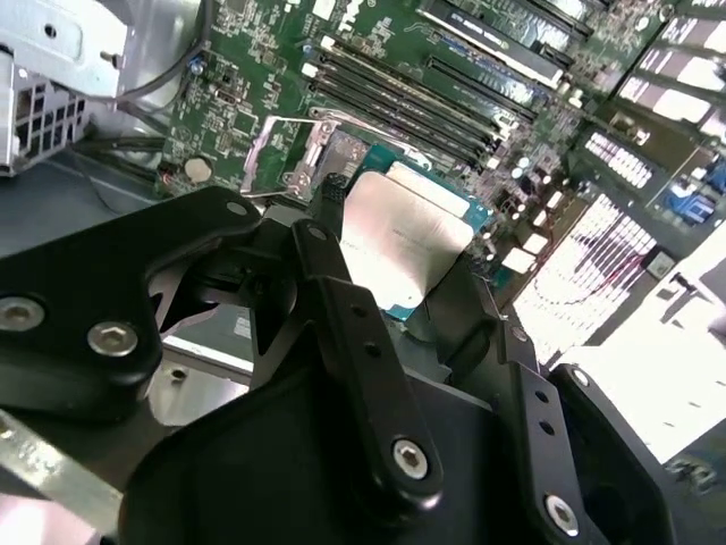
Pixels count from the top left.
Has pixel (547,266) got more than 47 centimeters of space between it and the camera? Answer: No
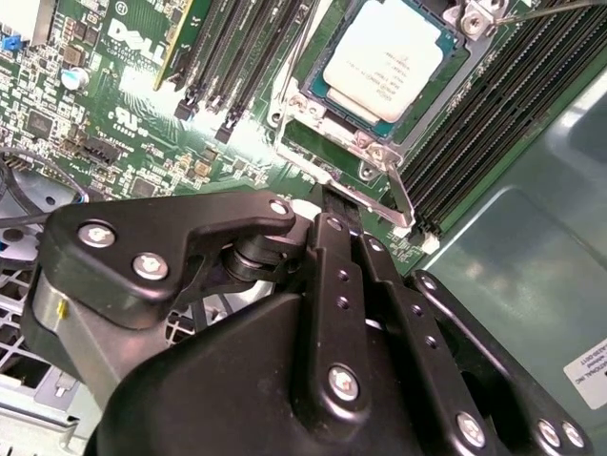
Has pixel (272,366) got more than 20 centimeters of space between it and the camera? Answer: No
